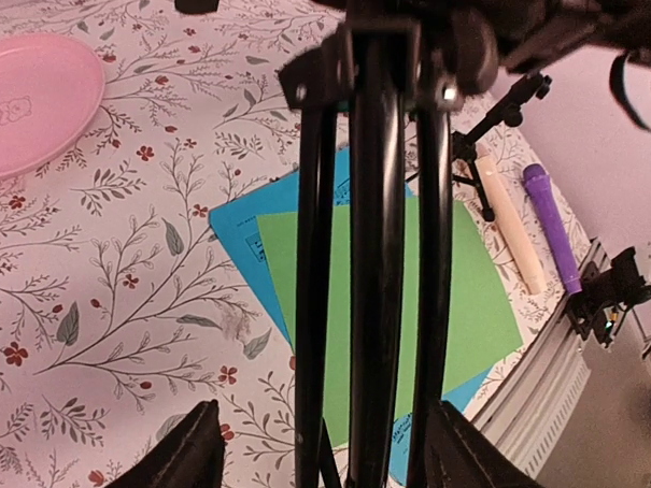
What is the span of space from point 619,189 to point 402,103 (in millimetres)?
783

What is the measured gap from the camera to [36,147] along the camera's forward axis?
0.251 m

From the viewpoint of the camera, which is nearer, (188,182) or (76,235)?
(76,235)

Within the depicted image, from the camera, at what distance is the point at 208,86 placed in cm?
37.1

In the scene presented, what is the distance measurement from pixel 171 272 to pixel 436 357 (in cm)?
22.5

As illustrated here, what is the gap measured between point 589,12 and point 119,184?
13.03 inches

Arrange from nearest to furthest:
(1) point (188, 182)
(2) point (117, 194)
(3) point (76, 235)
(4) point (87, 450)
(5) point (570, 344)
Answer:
1. (4) point (87, 450)
2. (3) point (76, 235)
3. (2) point (117, 194)
4. (1) point (188, 182)
5. (5) point (570, 344)

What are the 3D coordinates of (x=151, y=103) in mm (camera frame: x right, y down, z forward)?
(-179, -144, 329)

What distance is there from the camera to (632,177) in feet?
1.851

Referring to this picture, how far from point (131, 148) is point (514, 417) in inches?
19.51

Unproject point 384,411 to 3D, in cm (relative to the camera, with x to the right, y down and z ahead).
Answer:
(1.8, 5.2, 10.5)

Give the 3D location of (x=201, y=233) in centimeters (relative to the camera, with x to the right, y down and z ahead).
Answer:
(-10.4, -0.8, 29.7)

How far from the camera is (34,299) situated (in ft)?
0.697

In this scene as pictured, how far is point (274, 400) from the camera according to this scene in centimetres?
26.4

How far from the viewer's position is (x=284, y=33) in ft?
1.560

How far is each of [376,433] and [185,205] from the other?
25.7 centimetres

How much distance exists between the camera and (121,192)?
27.9cm

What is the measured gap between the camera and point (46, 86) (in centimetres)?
27.5

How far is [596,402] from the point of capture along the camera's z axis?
0.435 m

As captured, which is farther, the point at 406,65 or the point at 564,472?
the point at 564,472

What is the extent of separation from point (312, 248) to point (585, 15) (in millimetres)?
113

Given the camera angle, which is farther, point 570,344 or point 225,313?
point 570,344

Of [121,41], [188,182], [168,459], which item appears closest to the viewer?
[168,459]
